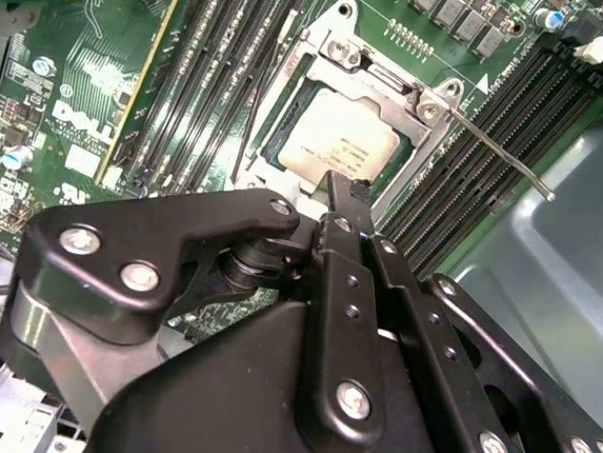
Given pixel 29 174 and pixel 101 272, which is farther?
pixel 29 174

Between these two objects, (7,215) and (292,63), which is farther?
(7,215)

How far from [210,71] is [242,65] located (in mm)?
13

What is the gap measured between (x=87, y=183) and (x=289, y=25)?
0.118 meters

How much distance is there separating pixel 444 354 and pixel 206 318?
0.178 m

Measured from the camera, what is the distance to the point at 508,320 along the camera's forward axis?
175 millimetres

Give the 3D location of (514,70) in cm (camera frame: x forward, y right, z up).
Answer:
(17.0, 8.9, 6.5)

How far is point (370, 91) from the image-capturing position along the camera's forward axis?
0.167 meters

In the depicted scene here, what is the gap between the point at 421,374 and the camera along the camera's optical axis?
82 mm

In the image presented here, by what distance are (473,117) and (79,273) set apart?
0.169 meters

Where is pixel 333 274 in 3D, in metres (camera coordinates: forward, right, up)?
(0.092, 0.007, -0.011)

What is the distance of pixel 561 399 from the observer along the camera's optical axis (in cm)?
9.2

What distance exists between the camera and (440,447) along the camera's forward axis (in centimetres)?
7.0

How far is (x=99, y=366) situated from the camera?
0.064 metres

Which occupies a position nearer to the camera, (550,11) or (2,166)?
(550,11)

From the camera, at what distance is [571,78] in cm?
16.7

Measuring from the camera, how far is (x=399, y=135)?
0.179 meters
